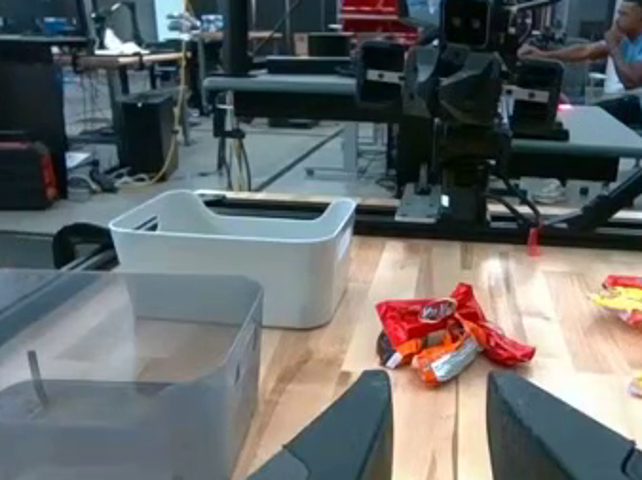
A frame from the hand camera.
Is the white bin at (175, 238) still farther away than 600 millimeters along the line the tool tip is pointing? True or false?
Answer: false
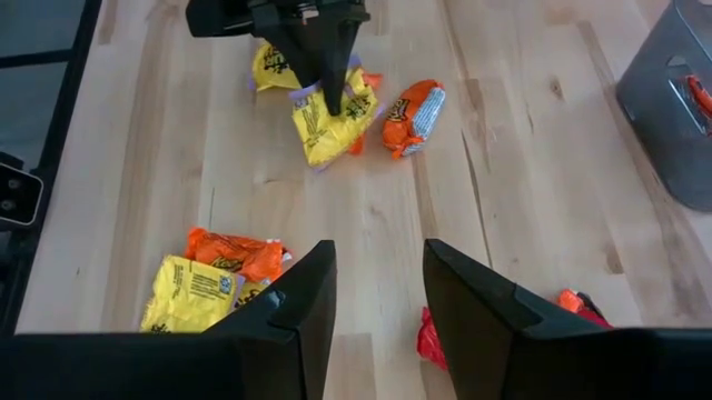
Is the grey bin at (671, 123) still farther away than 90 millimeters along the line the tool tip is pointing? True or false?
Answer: true
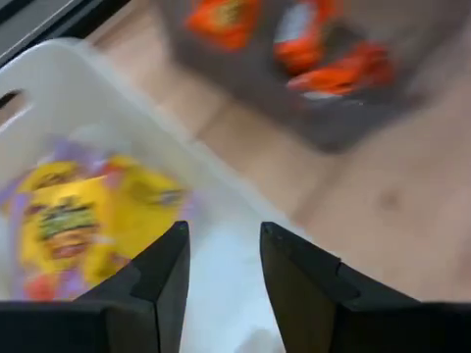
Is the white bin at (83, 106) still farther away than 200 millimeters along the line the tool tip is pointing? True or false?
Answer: false
